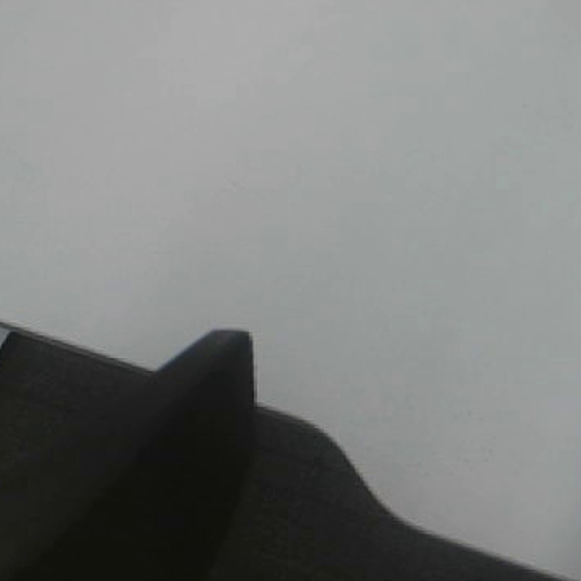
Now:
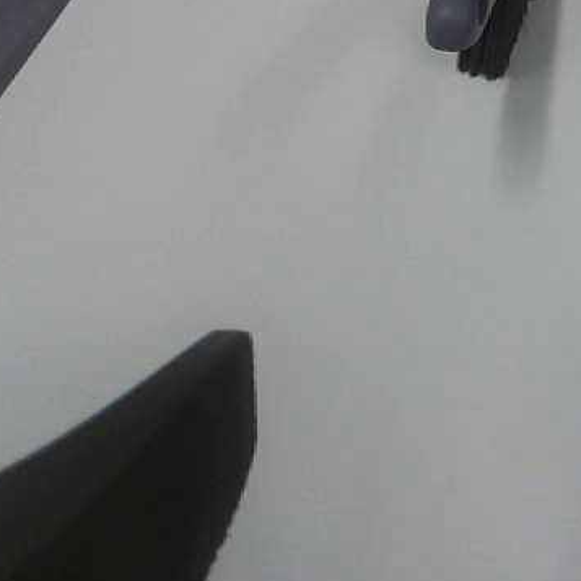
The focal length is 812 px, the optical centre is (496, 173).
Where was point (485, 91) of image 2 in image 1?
out of view
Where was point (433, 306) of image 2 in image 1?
out of view
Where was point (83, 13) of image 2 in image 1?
out of view
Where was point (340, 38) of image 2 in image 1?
out of view
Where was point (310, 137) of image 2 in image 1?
out of view
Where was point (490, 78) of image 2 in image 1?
out of view
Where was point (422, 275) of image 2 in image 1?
out of view
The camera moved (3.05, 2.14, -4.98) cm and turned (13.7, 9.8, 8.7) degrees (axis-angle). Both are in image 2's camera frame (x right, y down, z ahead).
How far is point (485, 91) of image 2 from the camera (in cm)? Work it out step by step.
Match in image 1: out of view, so can't triangulate
Estimated depth: about 55.7 cm
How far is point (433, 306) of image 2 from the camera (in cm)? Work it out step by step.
Match in image 1: out of view, so can't triangulate
Estimated depth: about 43.1 cm
